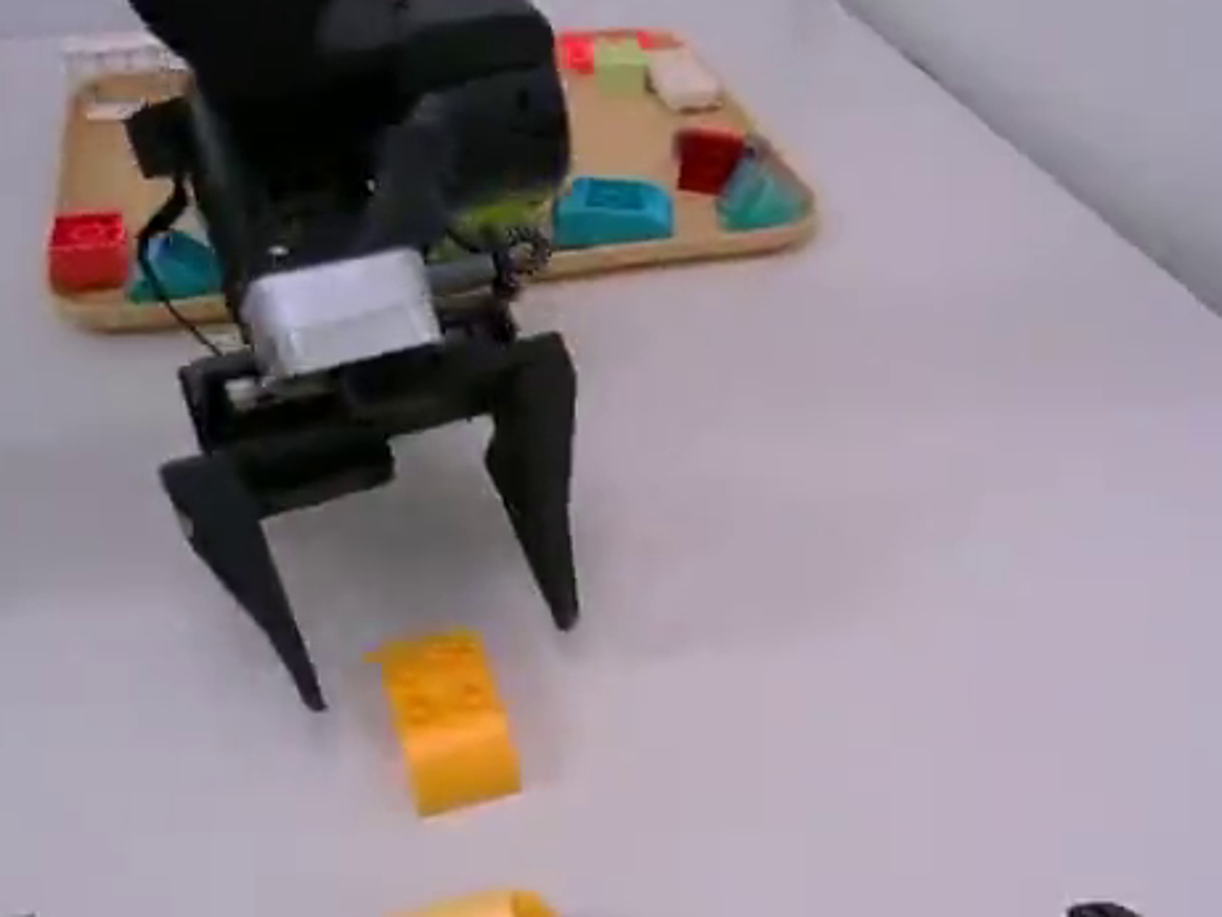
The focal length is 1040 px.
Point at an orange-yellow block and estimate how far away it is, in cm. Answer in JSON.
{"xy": [454, 724], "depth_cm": 30.5}
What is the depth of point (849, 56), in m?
0.691
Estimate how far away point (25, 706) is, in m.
0.331
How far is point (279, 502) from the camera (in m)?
0.326
